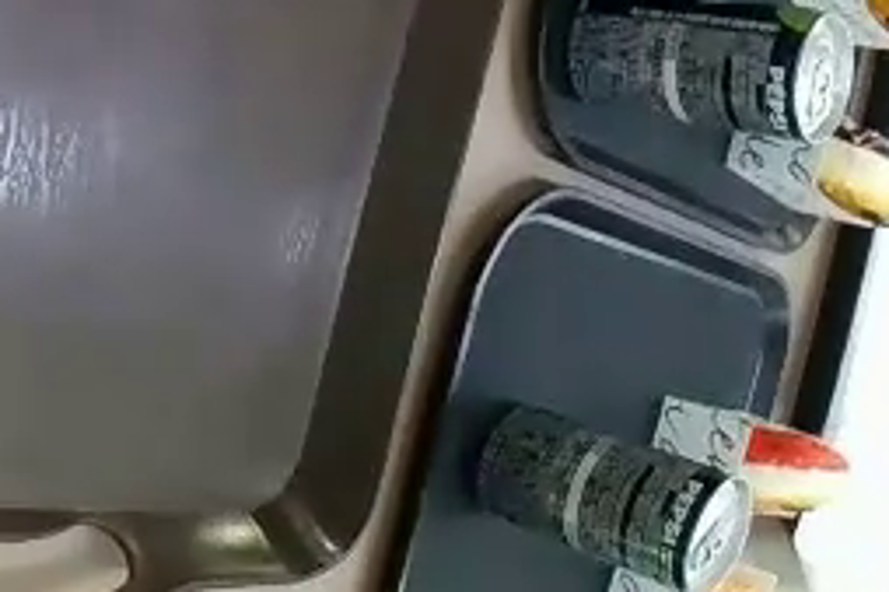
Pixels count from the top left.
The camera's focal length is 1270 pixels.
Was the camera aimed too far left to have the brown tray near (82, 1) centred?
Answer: no
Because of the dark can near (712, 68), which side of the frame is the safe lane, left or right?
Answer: left
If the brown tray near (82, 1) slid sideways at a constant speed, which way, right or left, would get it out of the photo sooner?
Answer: left
